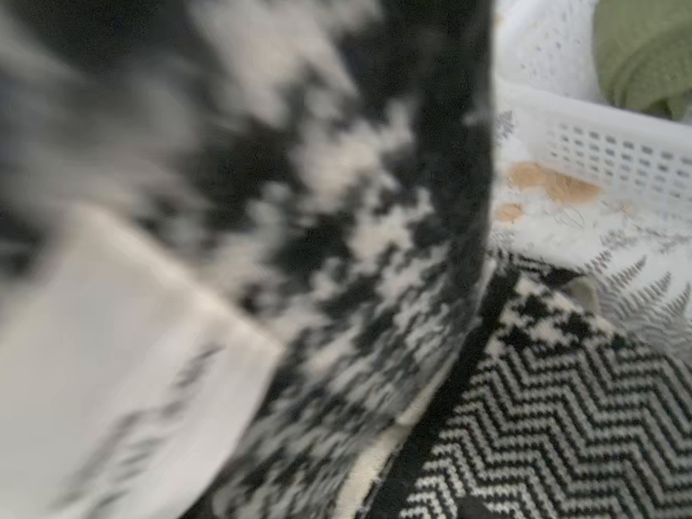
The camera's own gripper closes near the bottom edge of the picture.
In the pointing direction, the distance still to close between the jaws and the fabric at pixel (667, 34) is 25 centimetres.
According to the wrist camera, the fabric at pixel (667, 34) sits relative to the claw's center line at 14 centimetres up.
